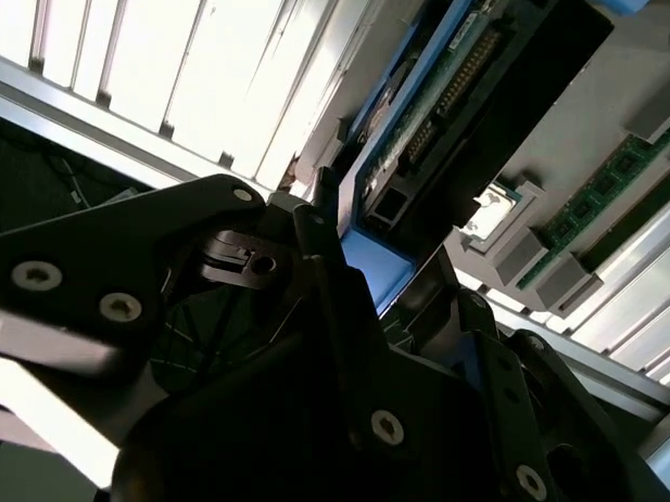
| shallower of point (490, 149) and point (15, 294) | point (15, 294) |
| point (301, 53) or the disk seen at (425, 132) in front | disk seen at (425, 132) |
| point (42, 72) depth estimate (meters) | 0.250 |
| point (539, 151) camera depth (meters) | 0.247 |
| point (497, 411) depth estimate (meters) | 0.081 |
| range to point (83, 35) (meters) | 0.237 |
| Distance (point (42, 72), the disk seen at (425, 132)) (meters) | 0.255 |
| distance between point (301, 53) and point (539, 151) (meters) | 0.147 |
